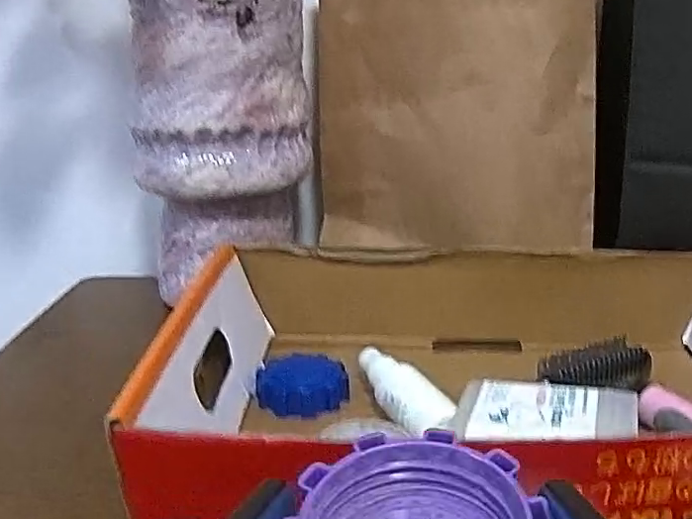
If a tool sweeps the blue toothed cap at (301, 386) leftward in the camera image, does the blue toothed cap at (301, 386) get closer to the flat packet at (547, 413)?
Answer: no
Suppose the white bottle at (402, 394) gets towed away from the flat packet at (547, 413). Which side of the white bottle at (402, 394) is at the front, left or right?
Answer: left
